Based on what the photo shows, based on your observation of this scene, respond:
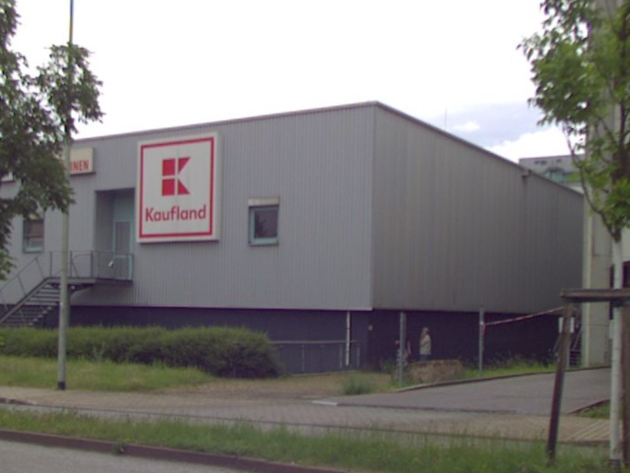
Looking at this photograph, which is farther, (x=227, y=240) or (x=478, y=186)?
(x=478, y=186)

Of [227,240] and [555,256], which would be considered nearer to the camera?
[227,240]

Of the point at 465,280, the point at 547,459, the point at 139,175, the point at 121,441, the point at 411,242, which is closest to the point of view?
the point at 547,459

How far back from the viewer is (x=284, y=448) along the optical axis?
1014cm

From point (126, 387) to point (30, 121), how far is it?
8171 mm

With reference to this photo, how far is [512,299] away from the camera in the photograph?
146 feet

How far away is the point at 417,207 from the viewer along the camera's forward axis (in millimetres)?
35055

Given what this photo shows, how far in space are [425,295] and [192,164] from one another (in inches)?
400

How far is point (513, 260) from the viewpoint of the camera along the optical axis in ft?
146

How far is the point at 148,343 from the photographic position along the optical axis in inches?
1041

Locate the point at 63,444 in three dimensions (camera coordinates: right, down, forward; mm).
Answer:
(-3290, 2639, 11596)

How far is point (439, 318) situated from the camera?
1462 inches

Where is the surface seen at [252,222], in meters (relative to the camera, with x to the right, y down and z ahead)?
(-2.37, -0.49, 34.46)

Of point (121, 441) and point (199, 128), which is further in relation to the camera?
point (199, 128)

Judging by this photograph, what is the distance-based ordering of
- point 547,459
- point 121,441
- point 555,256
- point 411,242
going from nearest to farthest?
1. point 547,459
2. point 121,441
3. point 411,242
4. point 555,256

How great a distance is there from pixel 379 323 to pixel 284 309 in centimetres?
347

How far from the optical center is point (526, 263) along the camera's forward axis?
4635 centimetres

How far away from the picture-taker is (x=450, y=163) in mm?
38050

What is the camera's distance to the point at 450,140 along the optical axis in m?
38.1

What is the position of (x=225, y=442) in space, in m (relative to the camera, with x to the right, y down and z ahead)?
(-1.05, 2.33, 10.54)

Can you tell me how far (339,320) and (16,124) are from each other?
65.3 ft

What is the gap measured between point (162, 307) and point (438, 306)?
35.7 feet

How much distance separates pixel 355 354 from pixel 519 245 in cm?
1644
